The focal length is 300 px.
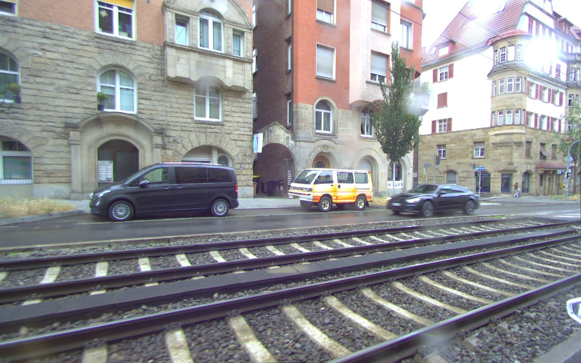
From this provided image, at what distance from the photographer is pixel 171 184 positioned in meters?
10.1

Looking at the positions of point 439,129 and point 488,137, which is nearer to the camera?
point 488,137

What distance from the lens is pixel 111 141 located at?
1374cm

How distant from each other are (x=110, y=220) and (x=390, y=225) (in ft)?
28.8

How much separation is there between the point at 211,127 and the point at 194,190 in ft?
19.4

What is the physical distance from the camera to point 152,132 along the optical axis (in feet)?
45.5

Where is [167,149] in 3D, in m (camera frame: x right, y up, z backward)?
(-6.08, 1.59, -14.48)

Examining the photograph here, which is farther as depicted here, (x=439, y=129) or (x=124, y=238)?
(x=439, y=129)

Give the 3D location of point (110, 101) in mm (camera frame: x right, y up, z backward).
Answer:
(-8451, 3648, -13792)

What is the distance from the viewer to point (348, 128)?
66.9 feet

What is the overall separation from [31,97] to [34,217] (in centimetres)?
574

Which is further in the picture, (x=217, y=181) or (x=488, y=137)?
(x=488, y=137)

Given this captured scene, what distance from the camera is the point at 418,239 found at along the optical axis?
7637mm

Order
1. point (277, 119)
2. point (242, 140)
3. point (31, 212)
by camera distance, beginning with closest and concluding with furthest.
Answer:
point (31, 212)
point (242, 140)
point (277, 119)

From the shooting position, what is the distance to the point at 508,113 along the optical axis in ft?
105

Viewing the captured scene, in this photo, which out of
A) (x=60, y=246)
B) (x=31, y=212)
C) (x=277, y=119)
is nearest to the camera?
(x=31, y=212)

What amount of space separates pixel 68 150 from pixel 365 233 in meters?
12.5

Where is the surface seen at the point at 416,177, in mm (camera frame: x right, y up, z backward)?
(17468, 846, -41993)

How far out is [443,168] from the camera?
3849cm

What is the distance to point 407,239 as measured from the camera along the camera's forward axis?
7.34 meters

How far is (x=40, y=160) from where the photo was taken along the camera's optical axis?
39.5 ft

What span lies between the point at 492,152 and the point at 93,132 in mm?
37423

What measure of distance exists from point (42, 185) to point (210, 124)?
7417 mm
